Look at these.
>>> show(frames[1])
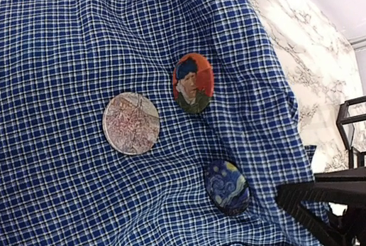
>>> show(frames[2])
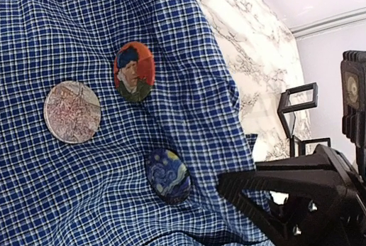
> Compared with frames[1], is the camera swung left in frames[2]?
no
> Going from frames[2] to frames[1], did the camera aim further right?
no
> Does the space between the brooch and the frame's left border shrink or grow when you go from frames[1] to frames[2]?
shrink
